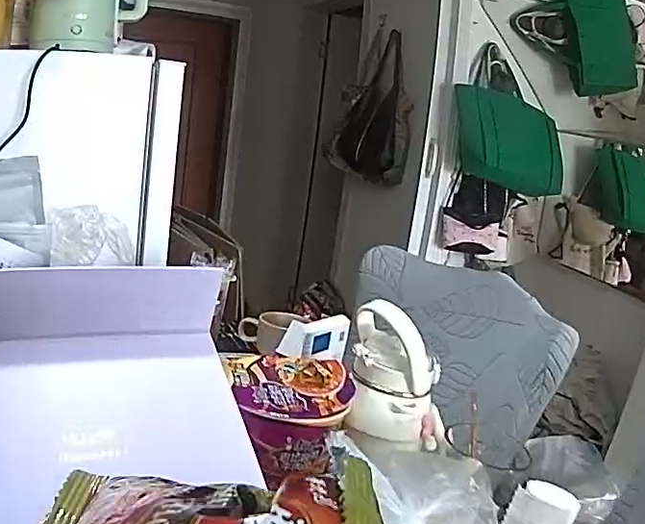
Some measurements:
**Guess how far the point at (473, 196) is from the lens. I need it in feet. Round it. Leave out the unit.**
7

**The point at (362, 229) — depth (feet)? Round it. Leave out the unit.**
8

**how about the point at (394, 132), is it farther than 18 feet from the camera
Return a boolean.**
false

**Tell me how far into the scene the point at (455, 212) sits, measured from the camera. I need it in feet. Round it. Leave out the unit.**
7

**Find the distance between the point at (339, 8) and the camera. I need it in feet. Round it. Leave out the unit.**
10

